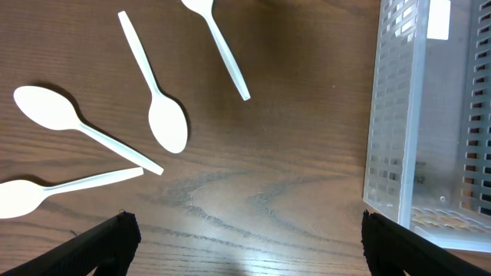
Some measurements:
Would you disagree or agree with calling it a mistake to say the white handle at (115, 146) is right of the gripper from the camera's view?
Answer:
agree
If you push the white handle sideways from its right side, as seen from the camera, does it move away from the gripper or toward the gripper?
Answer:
away from the gripper
